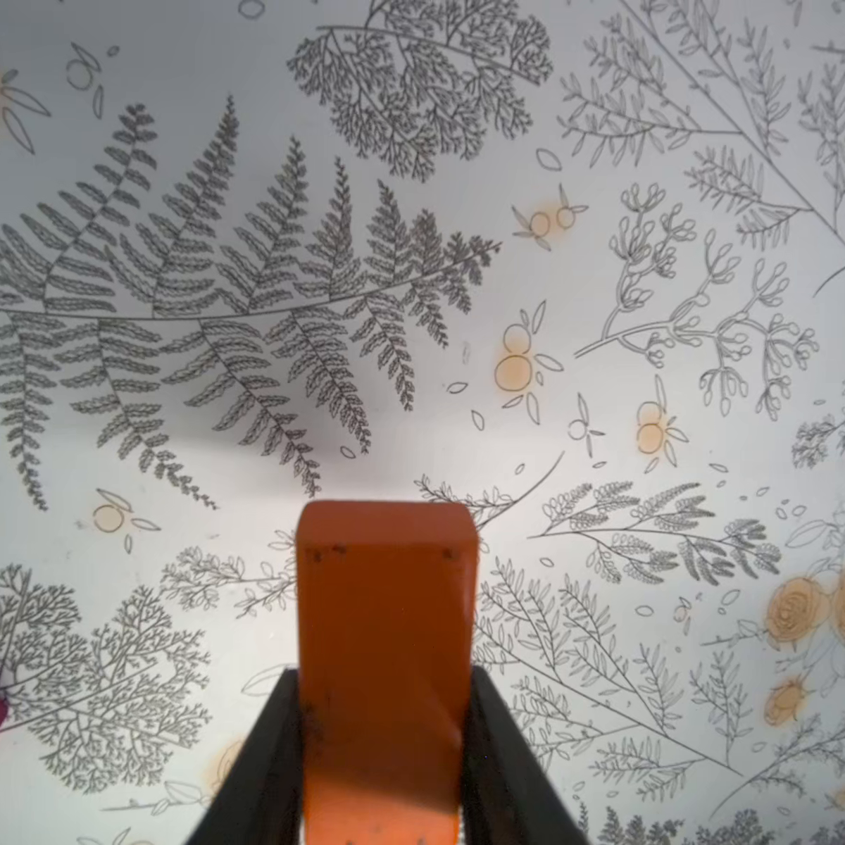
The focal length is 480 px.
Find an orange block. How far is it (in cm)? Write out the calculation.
Position in the image: (385, 555)
Opposite edges: (299, 673), (469, 673)
Apparent span = 469 - 299 = 170 px
Real span ≈ 2.9 cm
Distance from the camera = focal length × real span / apparent span = 480 × 2.9 / 170 = 8.2 cm
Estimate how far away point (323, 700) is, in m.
0.08
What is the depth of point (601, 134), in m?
0.15
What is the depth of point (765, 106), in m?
0.16
